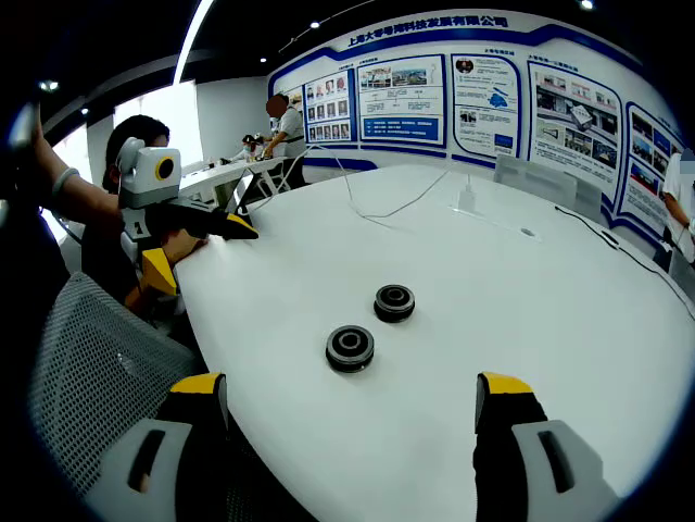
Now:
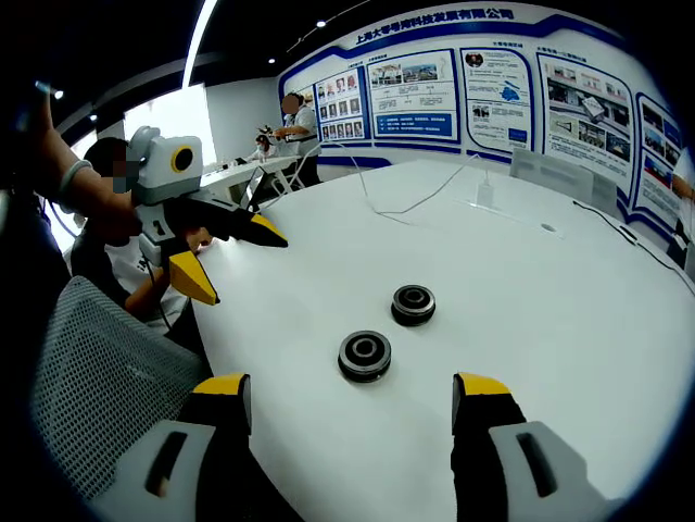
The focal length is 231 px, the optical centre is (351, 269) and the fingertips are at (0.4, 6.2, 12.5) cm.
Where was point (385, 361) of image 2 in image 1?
[368, 353]
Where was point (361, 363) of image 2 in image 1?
[346, 355]
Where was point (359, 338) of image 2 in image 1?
[345, 332]
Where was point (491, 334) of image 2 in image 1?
[469, 330]
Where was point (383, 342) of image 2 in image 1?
[367, 335]
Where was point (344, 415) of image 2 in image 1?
[332, 403]
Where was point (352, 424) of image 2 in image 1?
[339, 411]
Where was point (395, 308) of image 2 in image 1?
[377, 305]
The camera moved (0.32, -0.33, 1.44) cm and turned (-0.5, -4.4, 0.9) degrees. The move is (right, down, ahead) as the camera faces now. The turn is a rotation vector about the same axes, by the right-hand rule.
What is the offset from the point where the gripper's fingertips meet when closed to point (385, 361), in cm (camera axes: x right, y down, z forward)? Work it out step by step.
Same point in image 1: (368, 353)
Lens distortion: too large to triangulate
Estimated depth ~ 16.3 cm
Right of the camera ~ 2.5 cm
Down from the camera ~ 7.0 cm
From the fingertips = (right, down, depth) - fingertips = (2.5, 7.0, 16.3) - (0.4, 6.2, 12.5) = (2.1, 0.8, 3.8) cm
Would the fingertips close on that exact spot? no
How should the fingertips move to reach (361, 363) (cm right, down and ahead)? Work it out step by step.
Same point in image 1: (346, 355)
Lens distortion: too large to triangulate
Estimated depth ~ 16.2 cm
Right of the camera ~ 0.7 cm
Down from the camera ~ 7.0 cm
From the fingertips = (right, down, depth) - fingertips = (0.7, 7.0, 16.2) - (0.4, 6.2, 12.5) = (0.3, 0.8, 3.7) cm
Would the fingertips close on that exact spot? no
